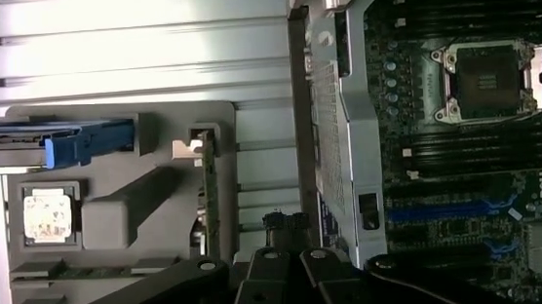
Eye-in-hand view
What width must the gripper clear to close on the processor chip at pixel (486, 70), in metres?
0.062 m
